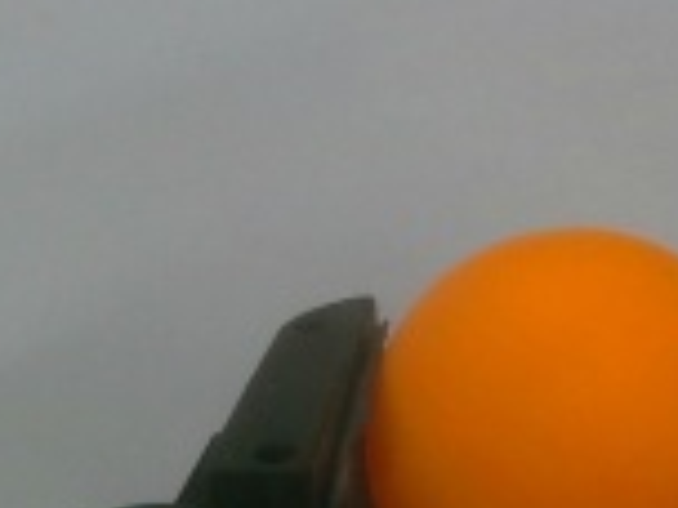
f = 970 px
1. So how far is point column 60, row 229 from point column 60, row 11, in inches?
It's about 2.5 inches.
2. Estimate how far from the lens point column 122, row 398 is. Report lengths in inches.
7.5 inches or so.
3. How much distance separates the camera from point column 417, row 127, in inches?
Looks like 9.3 inches.
